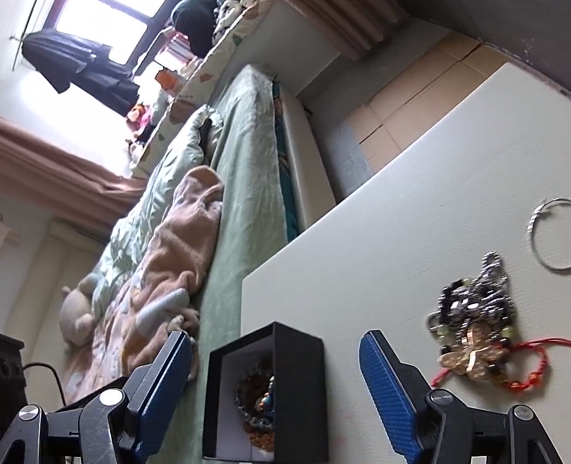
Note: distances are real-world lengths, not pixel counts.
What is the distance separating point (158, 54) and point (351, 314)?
191.6 centimetres

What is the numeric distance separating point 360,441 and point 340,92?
1.573m

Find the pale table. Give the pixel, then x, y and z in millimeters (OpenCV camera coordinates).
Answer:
(468, 139), at (162, -85, 229)

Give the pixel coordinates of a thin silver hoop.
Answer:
(563, 233)

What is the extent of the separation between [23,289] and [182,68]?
2127 millimetres

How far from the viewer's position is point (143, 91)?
7.322 ft

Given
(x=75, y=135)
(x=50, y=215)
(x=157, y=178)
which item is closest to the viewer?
(x=157, y=178)

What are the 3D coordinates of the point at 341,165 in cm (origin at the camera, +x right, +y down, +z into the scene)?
(22.2, -26.1, 117.5)

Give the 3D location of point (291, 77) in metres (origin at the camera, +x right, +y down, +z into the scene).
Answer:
(0.038, -0.873, 1.574)

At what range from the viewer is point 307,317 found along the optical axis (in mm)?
296

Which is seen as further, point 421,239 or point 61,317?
point 61,317

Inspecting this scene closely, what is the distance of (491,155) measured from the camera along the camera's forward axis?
0.204 meters

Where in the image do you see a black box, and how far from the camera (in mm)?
(300, 393), 211 mm

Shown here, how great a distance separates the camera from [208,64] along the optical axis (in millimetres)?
1480

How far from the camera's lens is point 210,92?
159.1cm

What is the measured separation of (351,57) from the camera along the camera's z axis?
1.370 meters

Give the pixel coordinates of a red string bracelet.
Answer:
(533, 363)

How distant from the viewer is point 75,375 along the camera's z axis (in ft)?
4.087

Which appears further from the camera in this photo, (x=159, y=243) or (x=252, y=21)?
(x=252, y=21)

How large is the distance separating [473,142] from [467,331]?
0.161 meters

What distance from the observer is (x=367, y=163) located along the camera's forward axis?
1.058 metres
